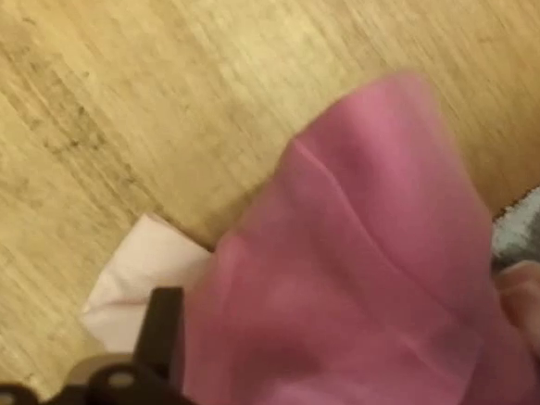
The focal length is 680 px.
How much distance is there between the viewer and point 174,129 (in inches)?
9.33

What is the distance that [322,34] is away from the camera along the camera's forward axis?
0.238 m

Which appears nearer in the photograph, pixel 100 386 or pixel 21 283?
pixel 100 386

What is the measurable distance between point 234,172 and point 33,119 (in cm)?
7.3

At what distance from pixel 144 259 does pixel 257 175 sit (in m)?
0.049

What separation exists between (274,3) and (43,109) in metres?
0.088

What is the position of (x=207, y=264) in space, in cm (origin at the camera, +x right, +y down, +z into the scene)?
(-2.2, 2.1, 23.3)

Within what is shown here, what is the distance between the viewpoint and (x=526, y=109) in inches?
9.55

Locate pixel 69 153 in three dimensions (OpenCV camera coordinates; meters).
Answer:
(-0.071, -0.017, 0.236)

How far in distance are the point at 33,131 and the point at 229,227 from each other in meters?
0.076

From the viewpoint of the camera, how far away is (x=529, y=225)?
0.227m

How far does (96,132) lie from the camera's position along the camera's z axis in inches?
9.28

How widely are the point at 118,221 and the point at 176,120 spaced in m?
0.041

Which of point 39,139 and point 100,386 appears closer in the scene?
point 100,386

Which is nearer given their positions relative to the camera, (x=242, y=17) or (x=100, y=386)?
(x=100, y=386)

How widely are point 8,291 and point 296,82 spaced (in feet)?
0.412

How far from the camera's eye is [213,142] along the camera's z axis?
238 mm

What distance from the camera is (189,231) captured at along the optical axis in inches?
9.40

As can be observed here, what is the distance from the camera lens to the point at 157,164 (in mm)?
237

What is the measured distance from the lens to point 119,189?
0.237 meters

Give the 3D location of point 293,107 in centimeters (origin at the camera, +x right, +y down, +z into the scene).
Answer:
(0.8, -3.3, 23.9)
